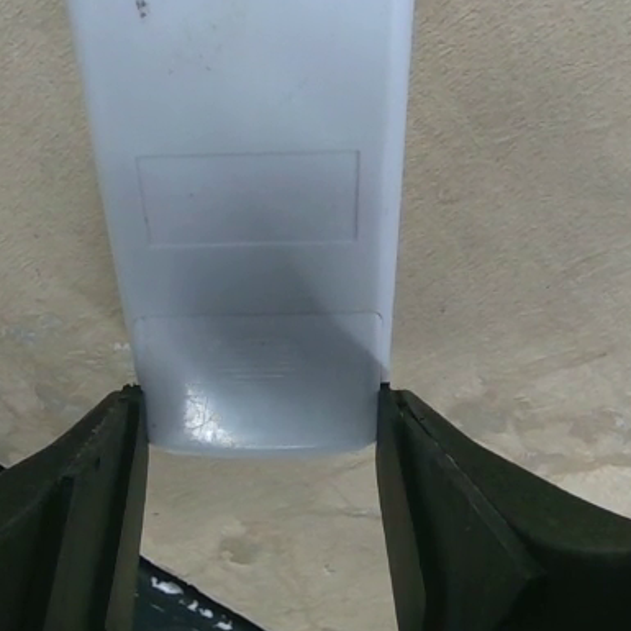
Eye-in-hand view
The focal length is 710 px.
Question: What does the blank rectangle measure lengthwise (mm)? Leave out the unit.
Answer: 37

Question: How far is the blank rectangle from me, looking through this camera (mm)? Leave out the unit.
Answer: 122

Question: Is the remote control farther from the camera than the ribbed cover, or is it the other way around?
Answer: ribbed cover

